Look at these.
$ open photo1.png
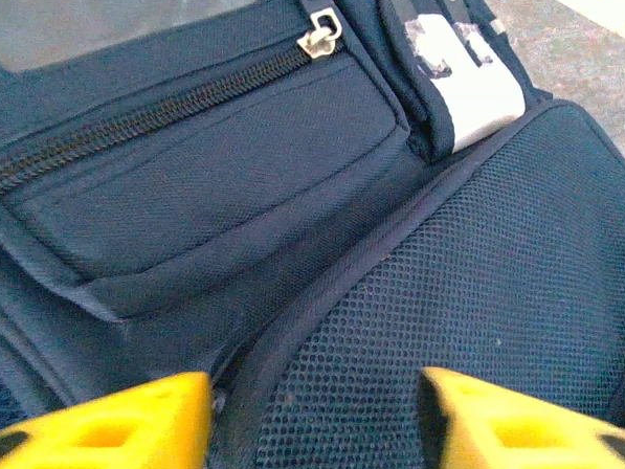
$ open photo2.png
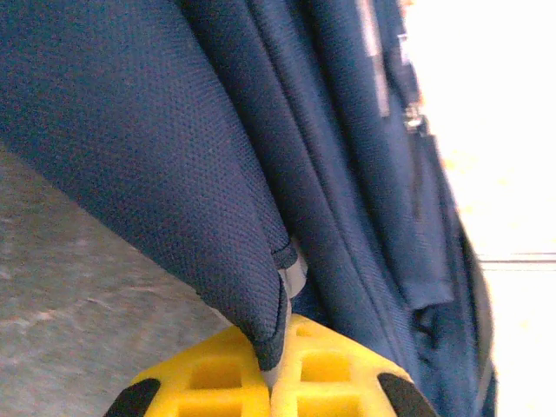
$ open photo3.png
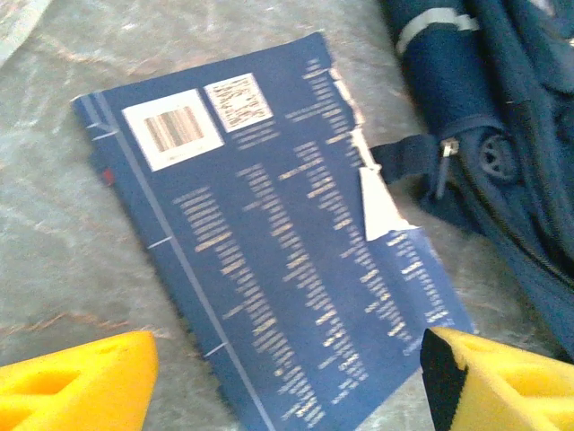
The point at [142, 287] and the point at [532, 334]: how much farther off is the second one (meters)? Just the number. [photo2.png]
0.513

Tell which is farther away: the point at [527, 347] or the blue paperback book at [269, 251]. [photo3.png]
point at [527, 347]

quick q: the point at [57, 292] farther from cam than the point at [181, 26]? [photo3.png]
no

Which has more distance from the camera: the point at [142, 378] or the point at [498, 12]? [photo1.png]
point at [498, 12]

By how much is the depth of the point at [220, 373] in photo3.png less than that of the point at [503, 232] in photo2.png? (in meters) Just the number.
0.521

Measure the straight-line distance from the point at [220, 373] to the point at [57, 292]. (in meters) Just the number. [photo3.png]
0.070

